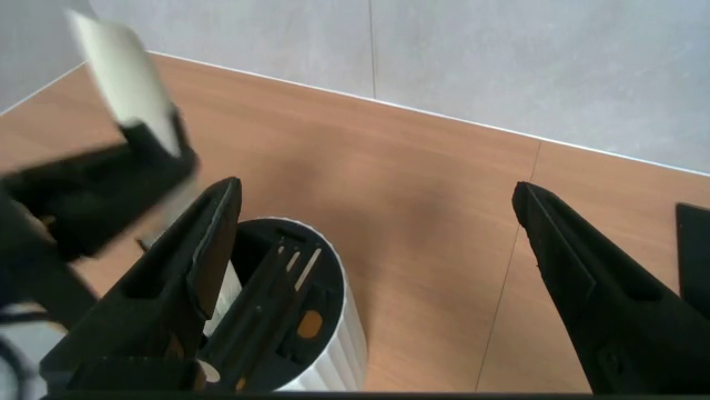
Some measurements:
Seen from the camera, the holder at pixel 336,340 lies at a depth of 25.2 cm.
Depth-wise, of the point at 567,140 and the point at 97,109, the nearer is the point at 567,140.
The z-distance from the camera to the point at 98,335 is 6.3 cm.
